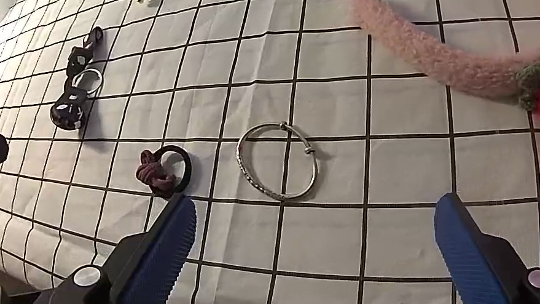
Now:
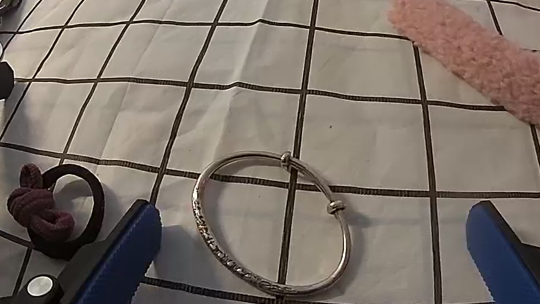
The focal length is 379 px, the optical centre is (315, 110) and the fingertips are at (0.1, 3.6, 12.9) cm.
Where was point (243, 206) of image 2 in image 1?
[263, 154]
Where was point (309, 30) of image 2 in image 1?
[298, 34]
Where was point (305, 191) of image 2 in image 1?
[295, 141]
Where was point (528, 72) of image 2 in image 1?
[427, 54]
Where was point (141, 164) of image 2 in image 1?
[208, 137]
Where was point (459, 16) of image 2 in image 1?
[386, 15]
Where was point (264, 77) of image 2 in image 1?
[271, 73]
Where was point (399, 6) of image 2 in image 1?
[355, 6]
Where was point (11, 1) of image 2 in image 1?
[95, 37]
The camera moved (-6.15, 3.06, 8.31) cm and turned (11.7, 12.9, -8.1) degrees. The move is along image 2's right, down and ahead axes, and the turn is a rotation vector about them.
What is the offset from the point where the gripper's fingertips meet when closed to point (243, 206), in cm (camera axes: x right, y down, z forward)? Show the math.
In image 1: (263, 154)
Lens distortion: small
Corrected for the turn = (263, 154) rotated by (-11.7, -12.9, 8.1) degrees = (155, 226)
Shift in x = 155 − 243 = -88 px
Pixels from centre = 155 − 315 = -160 px
Depth = (focal length × move right − pixels from centre × move ahead) / shift = (379 × (-6.15) − (-160) × 8.31) / (-88) = (-2330.85 − (-1329.6)) / (-88) = -1001.25 / (-88) = 11.4 cm
Right of the camera = (x − centre x) × depth / focal length = (243 − 315) × 11.4 / 379 = -2.2 cm
Down from the camera = (y − centre y) × depth / focal length = (206 − 110) × 11.4 / 379 = 2.9 cm
Offset = (right, down, depth) − fingertips = (-2.2, 2.9, 11.4) − (0.1, 3.6, 12.9) = (-2.3, -0.7, -1.5) cm
Between the fingers? maybe
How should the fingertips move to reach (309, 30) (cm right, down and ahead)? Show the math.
In image 1: (298, 34)
Lens distortion: small
Corrected for the turn = (298, 34) rotated by (-11.7, -12.9, 8.1) degrees = (217, 103)
Shift in x = 217 − 309 = -92 px
Pixels from centre = 217 − 315 = -98 px
Depth = (focal length × move right − pixels from centre × move ahead) / shift = (379 × (-6.15) − (-98) × 8.31) / (-92) = (-2330.85 − (-814.38)) / (-92) = -1516.47 / (-92) = 16.5 cm
Right of the camera = (x − centre x) × depth / focal length = (309 − 315) × 16.5 / 379 = -0.3 cm
Down from the camera = (y − centre y) × depth / focal length = (30 − 110) × 16.5 / 379 = -3.5 cm
Offset = (right, down, depth) − fingertips = (-0.3, -3.5, 16.5) − (0.1, 3.6, 12.9) = (-0.4, -7.1, 3.6) cm
Between the fingers? no
